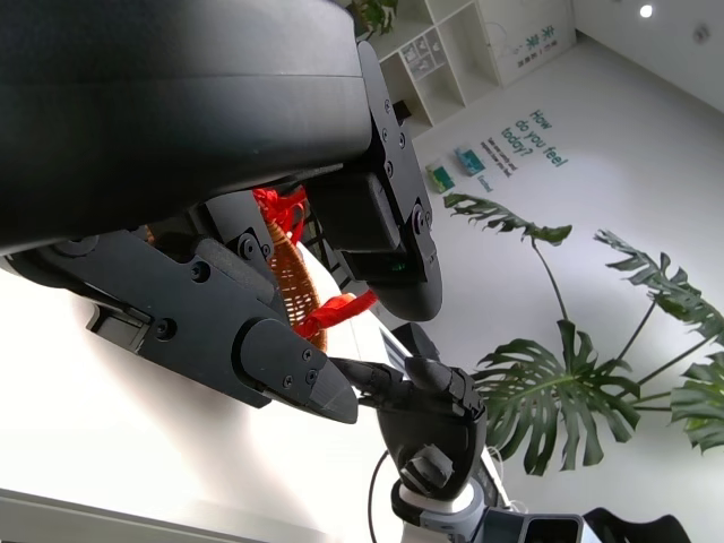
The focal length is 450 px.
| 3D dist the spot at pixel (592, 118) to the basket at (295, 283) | 11.3 feet |
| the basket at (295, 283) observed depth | 1.4 feet |
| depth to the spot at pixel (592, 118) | 10.5 feet |
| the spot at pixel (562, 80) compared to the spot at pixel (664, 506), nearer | The spot at pixel (664, 506) |
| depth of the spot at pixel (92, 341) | 1.0 feet |
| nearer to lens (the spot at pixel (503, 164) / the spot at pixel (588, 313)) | The spot at pixel (588, 313) |
